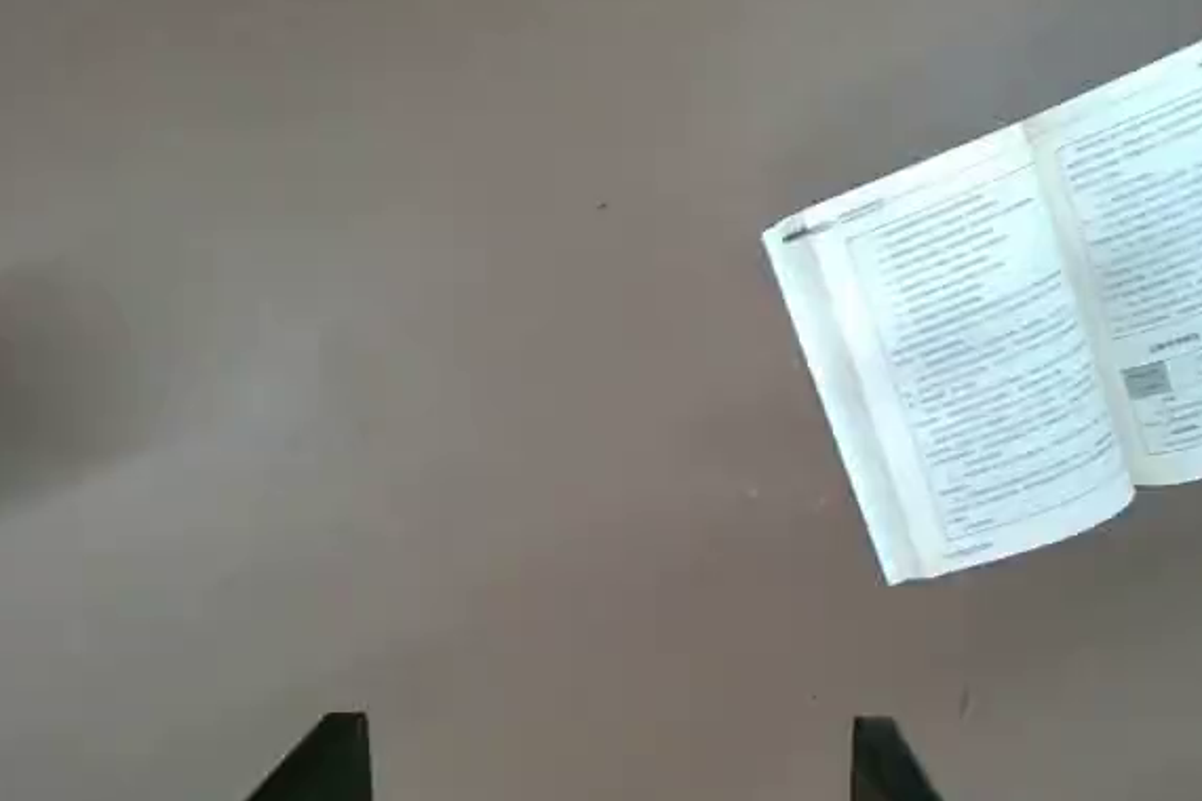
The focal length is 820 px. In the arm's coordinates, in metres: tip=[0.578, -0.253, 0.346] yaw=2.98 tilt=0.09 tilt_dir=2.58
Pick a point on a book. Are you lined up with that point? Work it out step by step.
Book: pixel (1065, 315)
Going straight down, the gripper lands at: (609, 454)
Offset right in the image ≈ 0.266 m
Offset up in the image ≈ 0.082 m
Image right, in the arm's axes = (cos(yaw), sin(yaw)) = (cos(2.98), sin(2.98)) = (-0.987, 0.161)
Image up, in the arm's axes = (-sin(yaw), cos(yaw)) = (-0.161, -0.987)
Move = offset right · image right + offset up · image up = 0.266 · (-0.987, 0.161) + 0.082 · (-0.161, -0.987) = (-0.276, -0.038) m
New position = tip + move = (0.578, -0.253) + (-0.276, -0.038) = (0.302, -0.291) m
Length of the move = √((-0.276)² + (-0.038)²) = 0.279 m
Lined up (within 0.02 m)? 0.279 ≥ 0.02, so no
